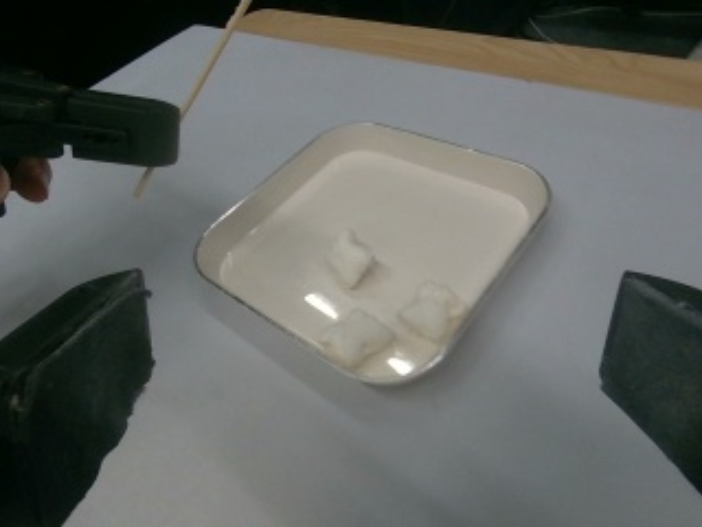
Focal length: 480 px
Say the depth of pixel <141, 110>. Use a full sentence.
In this image, the depth of pixel <141, 110> is roughly 17.6 cm.

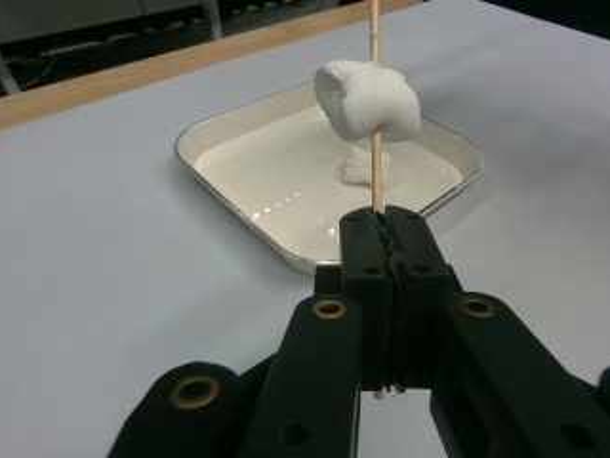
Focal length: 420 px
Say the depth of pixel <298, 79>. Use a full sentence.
In this image, the depth of pixel <298, 79> is roughly 36.2 cm.

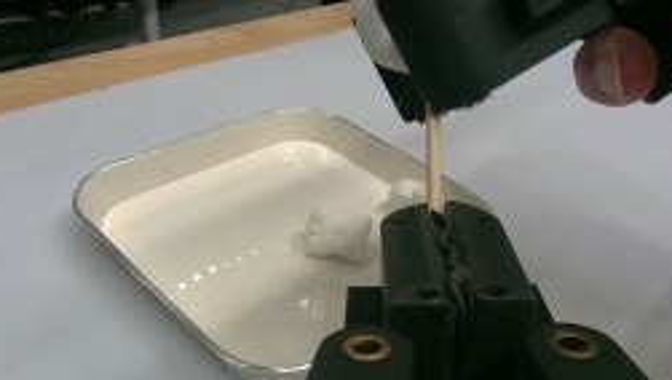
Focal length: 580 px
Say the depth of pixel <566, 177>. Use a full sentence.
In this image, the depth of pixel <566, 177> is roughly 33.9 cm.

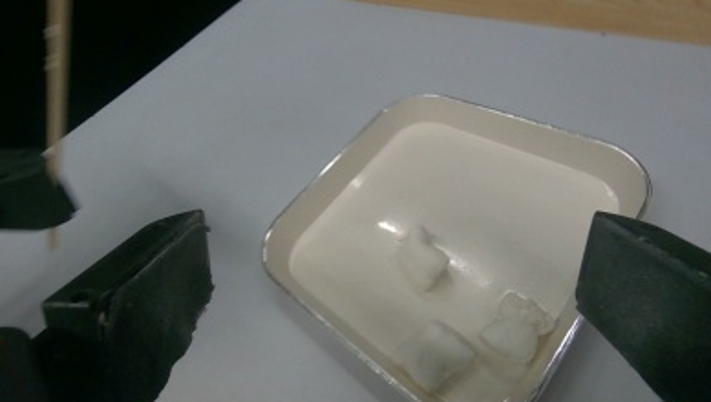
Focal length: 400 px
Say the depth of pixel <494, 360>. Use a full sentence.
In this image, the depth of pixel <494, 360> is roughly 16.4 cm.

